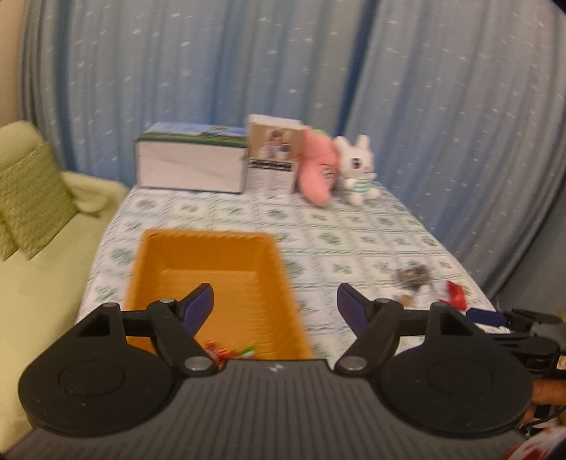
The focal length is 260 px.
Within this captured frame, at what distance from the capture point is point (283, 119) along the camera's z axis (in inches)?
26.03

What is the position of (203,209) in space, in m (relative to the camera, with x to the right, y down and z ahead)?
(-0.163, -0.032, 0.575)

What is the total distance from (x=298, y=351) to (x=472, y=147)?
1.071 meters

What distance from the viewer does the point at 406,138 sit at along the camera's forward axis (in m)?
0.893

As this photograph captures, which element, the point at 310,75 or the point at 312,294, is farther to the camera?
the point at 310,75

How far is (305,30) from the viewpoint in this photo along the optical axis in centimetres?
70.5

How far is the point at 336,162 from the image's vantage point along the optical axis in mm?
697

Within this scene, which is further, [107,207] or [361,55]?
[107,207]

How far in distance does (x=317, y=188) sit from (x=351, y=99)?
1.229ft

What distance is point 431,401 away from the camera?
41 mm

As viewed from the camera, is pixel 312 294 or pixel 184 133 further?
pixel 184 133

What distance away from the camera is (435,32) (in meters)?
0.644

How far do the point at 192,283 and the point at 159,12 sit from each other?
95.1 cm

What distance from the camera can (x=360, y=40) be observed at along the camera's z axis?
674 millimetres

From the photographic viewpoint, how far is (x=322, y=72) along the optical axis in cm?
72.5

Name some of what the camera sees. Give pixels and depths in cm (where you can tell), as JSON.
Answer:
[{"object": "dark packet", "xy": [412, 275], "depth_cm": 46.8}, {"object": "orange bin", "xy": [209, 280]}, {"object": "red packet", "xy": [455, 294], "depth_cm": 44.2}, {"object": "green sofa", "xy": [50, 283]}, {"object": "white bunny plush", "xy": [357, 170], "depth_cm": 67.5}, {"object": "pink plush", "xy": [317, 166], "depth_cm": 69.3}]

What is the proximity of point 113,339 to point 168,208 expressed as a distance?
0.532 metres

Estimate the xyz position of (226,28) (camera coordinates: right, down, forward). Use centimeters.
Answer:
(-17.9, -68.8, 73.5)
